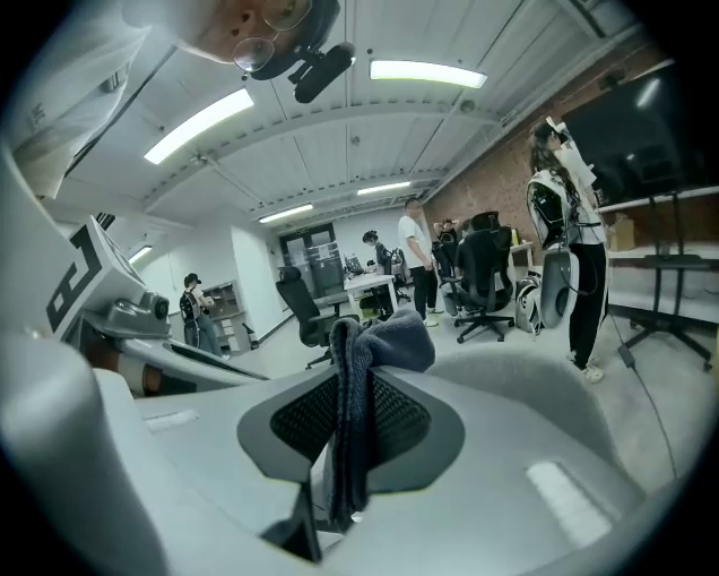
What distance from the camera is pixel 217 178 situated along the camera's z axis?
186.7 cm

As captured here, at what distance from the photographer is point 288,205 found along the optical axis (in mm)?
3382

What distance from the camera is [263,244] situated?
3.977 metres

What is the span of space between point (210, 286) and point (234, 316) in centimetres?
83.9

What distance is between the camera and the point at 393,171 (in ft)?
10.680

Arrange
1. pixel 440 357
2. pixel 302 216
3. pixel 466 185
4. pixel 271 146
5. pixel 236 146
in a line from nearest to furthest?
pixel 440 357 → pixel 236 146 → pixel 271 146 → pixel 466 185 → pixel 302 216

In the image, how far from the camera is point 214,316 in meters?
2.603

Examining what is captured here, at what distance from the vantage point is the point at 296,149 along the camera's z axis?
197.9 centimetres

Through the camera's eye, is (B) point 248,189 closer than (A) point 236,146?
No

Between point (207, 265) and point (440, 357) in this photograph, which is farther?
point (207, 265)

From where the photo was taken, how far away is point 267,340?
3126 mm

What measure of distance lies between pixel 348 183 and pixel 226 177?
2.409 meters

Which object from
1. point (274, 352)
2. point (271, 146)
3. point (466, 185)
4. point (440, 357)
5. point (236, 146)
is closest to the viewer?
point (440, 357)

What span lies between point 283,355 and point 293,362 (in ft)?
1.209

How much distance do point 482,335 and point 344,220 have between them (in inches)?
175.09

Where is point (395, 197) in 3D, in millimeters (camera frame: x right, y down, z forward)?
(994, -2504, 4352)

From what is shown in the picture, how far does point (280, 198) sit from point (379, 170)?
219.4 centimetres

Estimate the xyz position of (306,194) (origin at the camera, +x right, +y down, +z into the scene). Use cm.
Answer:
(-115.4, -206.1, 337.6)

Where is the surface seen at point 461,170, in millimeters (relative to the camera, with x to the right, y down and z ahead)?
(2156, -2447, 2840)

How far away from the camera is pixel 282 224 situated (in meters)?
4.403

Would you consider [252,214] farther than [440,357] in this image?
Yes

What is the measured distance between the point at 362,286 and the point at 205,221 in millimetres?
3396

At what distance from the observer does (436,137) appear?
219.2 cm
